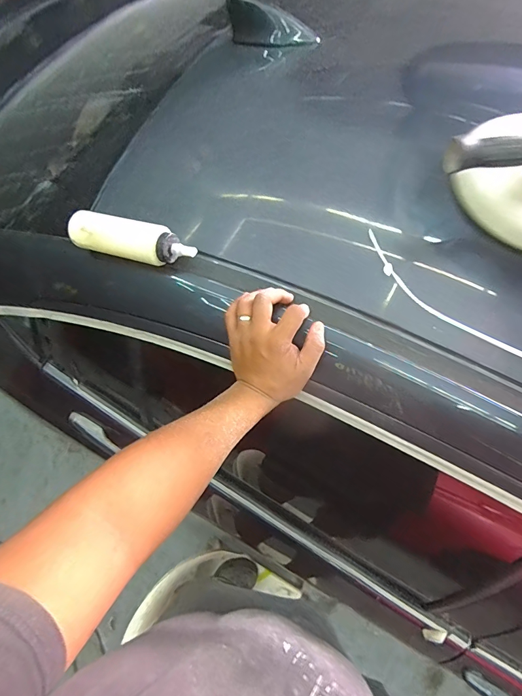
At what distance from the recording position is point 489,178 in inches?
20.06

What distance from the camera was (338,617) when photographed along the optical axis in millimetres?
1594

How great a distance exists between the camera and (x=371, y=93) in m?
0.618

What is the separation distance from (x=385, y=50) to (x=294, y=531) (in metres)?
0.918

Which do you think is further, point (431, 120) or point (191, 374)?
point (191, 374)

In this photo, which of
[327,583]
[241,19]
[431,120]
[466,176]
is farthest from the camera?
[327,583]

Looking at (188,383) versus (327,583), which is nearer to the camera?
(188,383)

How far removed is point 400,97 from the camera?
1.992ft

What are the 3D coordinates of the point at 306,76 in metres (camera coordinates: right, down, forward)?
(0.078, -0.464, 0.649)

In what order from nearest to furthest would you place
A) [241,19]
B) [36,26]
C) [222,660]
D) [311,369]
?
[222,660], [311,369], [241,19], [36,26]

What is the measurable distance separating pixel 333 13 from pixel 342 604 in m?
1.957

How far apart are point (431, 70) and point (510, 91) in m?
0.125

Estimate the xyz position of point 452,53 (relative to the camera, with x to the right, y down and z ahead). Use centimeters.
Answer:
(31.9, -49.2, 63.5)

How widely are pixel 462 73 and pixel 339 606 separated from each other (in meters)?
1.824

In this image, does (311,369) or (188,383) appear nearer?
(311,369)

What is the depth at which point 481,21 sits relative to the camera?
0.670 metres

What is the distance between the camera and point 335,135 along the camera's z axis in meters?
0.592

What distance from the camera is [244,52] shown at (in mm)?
723

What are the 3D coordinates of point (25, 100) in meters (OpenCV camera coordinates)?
(-0.676, -0.709, 1.090)

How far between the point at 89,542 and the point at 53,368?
66.9 centimetres

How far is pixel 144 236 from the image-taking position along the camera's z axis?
50.7 cm

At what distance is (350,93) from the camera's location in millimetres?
624

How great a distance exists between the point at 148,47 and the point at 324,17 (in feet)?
1.306
